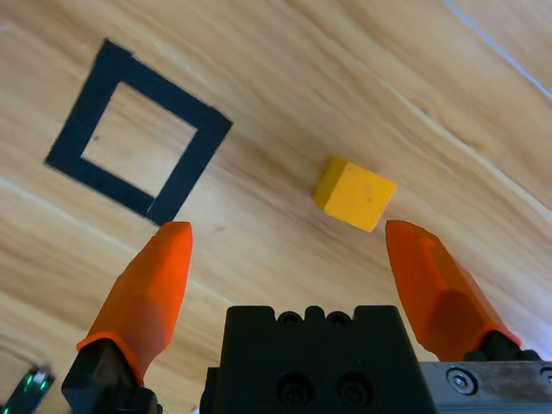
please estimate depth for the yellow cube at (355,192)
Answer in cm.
23.4 cm.
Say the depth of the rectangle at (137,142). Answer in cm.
25.1 cm.
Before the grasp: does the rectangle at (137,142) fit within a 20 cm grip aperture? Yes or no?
Yes.
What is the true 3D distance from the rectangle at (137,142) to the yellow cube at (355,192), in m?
0.164 m.
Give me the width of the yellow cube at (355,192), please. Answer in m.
0.053 m.
